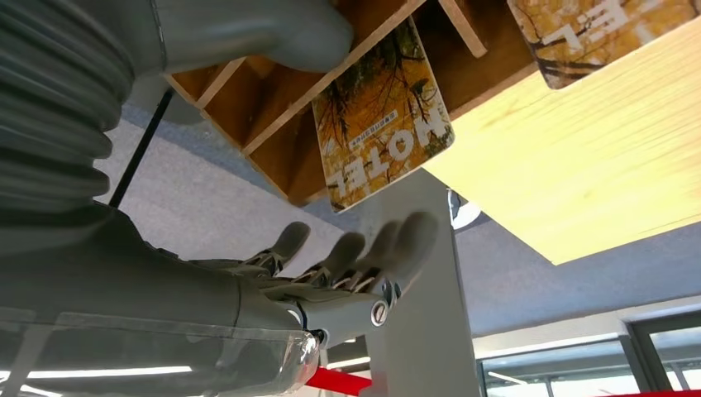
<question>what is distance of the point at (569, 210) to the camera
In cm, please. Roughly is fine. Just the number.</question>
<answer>37</answer>
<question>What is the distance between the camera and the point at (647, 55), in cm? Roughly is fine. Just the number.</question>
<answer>22</answer>
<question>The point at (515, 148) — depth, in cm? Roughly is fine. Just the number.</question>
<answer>29</answer>
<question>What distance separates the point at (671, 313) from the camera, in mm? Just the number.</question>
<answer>2716</answer>
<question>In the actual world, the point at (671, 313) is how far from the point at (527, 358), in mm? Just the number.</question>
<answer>1218</answer>
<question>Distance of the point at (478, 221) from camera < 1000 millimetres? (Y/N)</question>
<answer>N</answer>
